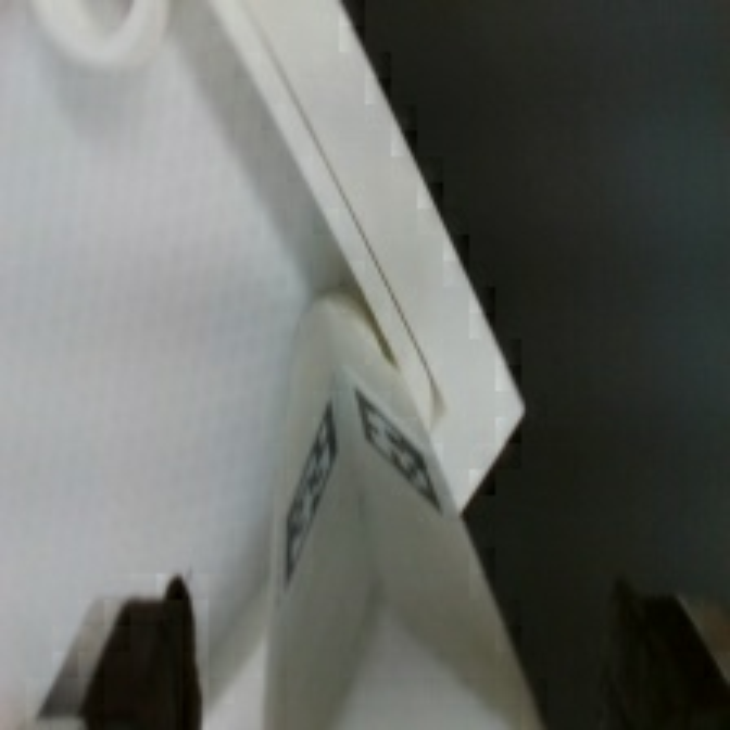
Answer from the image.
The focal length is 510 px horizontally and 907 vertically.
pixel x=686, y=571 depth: 23.2 cm
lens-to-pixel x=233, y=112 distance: 17.5 cm
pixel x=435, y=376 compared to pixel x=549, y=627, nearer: Pixel x=435, y=376
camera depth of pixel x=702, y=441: 22.3 cm
